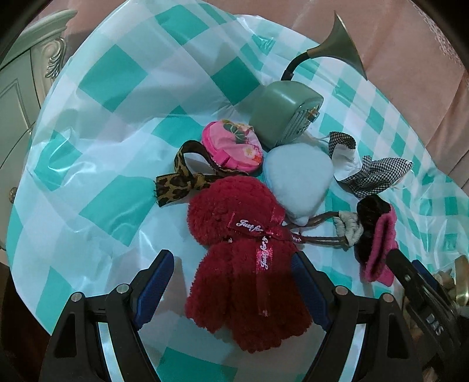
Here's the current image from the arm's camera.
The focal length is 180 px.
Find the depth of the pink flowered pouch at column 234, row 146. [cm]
18 cm.
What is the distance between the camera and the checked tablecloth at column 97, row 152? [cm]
The depth is 14 cm.
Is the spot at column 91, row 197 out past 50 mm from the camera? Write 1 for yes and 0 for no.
1
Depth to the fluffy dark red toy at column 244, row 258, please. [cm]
Approximately 10 cm.
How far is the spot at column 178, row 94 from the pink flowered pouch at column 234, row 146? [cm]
They're about 9 cm apart.
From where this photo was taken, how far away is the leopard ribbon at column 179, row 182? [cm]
The leopard ribbon at column 179, row 182 sits about 13 cm away.
